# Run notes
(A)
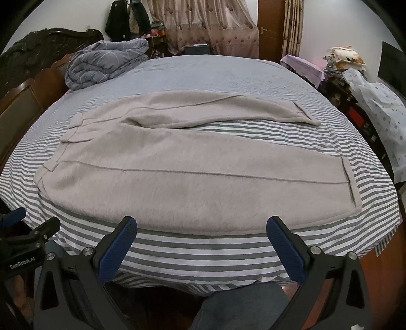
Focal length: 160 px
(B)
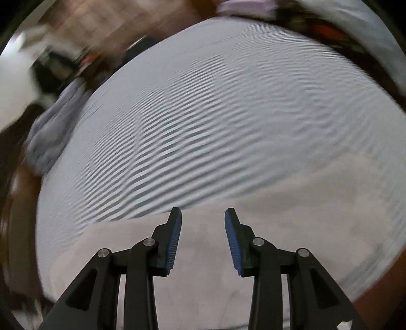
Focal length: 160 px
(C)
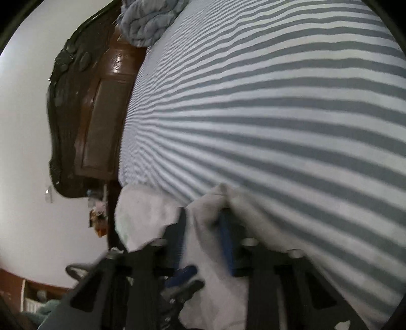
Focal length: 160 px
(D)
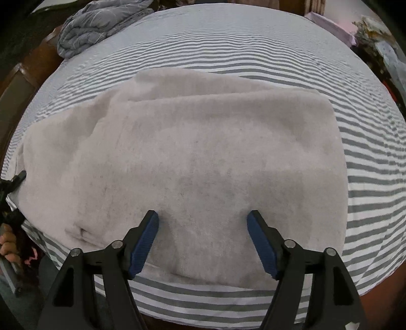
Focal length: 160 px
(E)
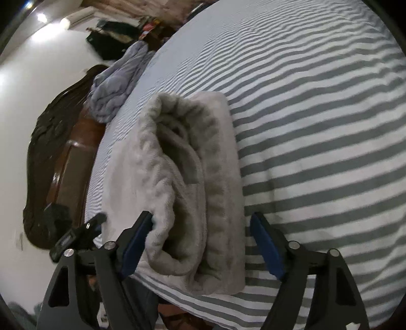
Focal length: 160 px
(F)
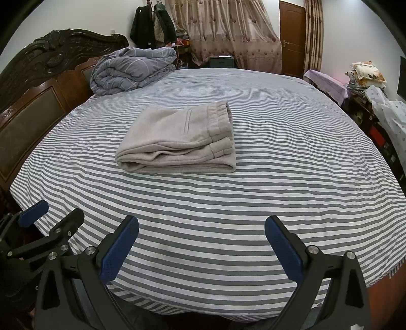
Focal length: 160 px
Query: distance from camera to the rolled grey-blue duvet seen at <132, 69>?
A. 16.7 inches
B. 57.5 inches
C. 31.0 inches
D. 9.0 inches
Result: C
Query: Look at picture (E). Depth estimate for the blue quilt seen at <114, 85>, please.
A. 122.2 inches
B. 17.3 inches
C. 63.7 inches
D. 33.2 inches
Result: D
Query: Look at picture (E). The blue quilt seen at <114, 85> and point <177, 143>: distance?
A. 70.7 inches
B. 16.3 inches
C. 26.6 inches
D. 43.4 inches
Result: D
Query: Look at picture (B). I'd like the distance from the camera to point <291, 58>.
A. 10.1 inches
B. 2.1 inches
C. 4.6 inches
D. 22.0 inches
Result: A
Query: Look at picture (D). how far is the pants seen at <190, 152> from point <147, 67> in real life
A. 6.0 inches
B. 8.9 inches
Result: B
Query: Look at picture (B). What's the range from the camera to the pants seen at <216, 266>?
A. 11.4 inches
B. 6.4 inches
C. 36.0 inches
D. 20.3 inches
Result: B
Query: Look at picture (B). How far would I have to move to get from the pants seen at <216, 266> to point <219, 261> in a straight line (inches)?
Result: 0.3 inches.
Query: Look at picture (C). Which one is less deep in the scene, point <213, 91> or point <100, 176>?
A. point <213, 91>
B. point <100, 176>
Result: A
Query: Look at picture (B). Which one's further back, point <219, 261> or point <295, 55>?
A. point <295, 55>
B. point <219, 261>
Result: A
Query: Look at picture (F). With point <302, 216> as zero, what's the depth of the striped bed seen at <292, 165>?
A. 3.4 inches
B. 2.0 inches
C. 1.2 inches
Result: A
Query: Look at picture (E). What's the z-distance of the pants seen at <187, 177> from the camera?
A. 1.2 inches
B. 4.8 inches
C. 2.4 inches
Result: B
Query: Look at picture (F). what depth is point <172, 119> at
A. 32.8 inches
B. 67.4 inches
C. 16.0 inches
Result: C
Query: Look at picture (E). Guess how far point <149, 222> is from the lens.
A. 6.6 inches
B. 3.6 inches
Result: B
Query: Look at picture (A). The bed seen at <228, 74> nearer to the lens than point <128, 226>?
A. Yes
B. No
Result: B
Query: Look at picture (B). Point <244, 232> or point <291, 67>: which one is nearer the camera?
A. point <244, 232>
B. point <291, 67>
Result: A
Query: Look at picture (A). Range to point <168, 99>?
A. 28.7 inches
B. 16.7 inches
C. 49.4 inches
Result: B
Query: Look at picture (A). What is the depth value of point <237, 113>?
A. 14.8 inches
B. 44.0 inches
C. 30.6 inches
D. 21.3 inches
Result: A
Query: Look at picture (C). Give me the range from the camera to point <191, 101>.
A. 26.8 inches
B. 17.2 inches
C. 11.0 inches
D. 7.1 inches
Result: D
